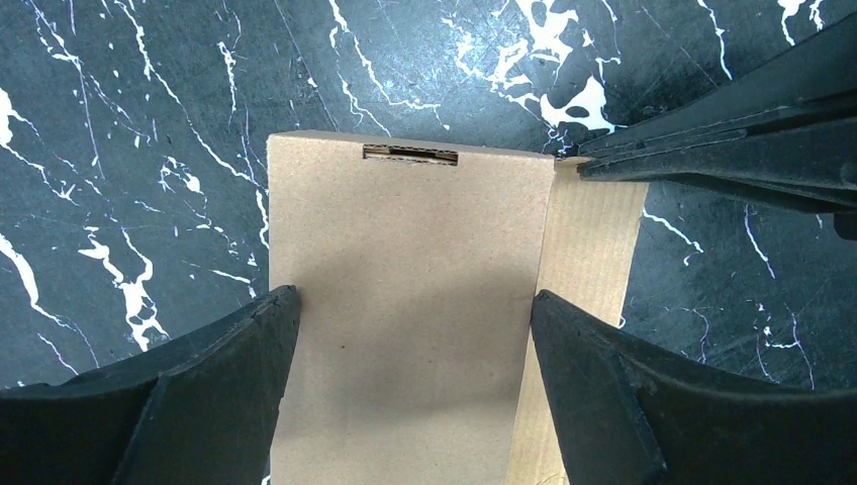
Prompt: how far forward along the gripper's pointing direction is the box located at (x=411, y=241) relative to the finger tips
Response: 0.5in

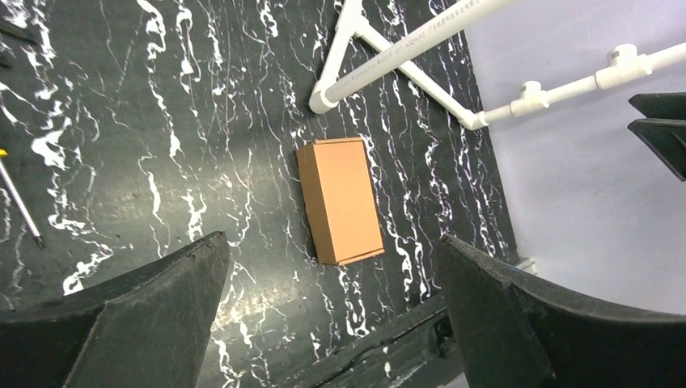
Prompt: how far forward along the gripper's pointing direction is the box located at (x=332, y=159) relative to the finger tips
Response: 11.4in

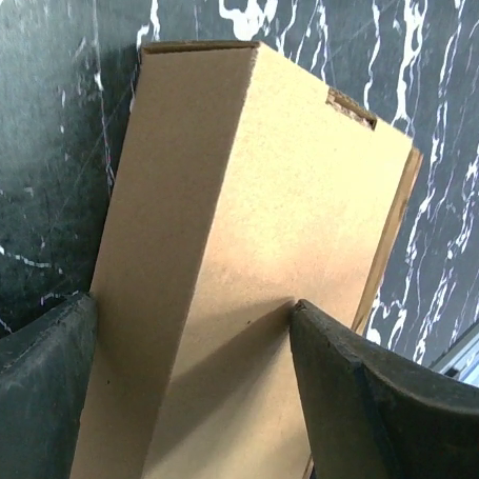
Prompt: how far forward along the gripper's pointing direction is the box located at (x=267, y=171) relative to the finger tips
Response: 0.4in

